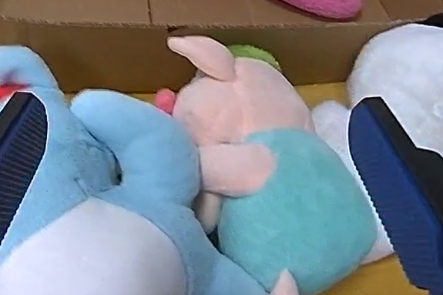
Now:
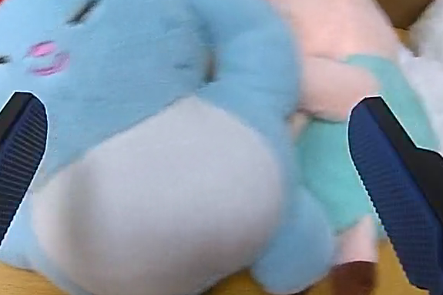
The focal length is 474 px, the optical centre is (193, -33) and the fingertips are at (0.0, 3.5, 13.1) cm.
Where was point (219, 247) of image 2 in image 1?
out of view
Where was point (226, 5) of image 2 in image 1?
[117, 122]
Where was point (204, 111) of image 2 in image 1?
[106, 210]
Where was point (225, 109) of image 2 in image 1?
[123, 206]
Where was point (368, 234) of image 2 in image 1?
[289, 289]
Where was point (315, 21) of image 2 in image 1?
[212, 113]
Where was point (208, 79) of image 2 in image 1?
[115, 181]
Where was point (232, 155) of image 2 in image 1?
[132, 243]
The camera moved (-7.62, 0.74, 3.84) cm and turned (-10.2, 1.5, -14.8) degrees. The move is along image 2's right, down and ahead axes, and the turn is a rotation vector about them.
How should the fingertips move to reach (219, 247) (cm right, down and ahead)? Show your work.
Same point in image 1: out of view, so can't triangulate
Estimated depth ≈ 14.8 cm
Right of the camera ≈ 0.9 cm
Down from the camera ≈ 10.0 cm
From the fingertips = (right, down, depth) - fingertips = (0.9, 10.0, 14.8) - (0.0, 3.5, 13.1) = (0.9, 6.5, 1.7) cm
Would the fingertips close on that exact spot? no
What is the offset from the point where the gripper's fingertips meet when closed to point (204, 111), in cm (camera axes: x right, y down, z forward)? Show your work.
Same point in image 1: (106, 210)
Lens distortion: too large to triangulate
Estimated depth ≈ 17.3 cm
Right of the camera = (x - centre x) × depth / focal length = (204 - 193) × 17.3 / 474 = 0.4 cm
Down from the camera = (y - centre y) × depth / focal length = (111 - (-33)) × 17.3 / 474 = 5.3 cm
From the fingertips = (right, down, depth) - fingertips = (0.4, 5.3, 17.3) - (0.0, 3.5, 13.1) = (0.4, 1.8, 4.2) cm
Would the fingertips close on that exact spot? no
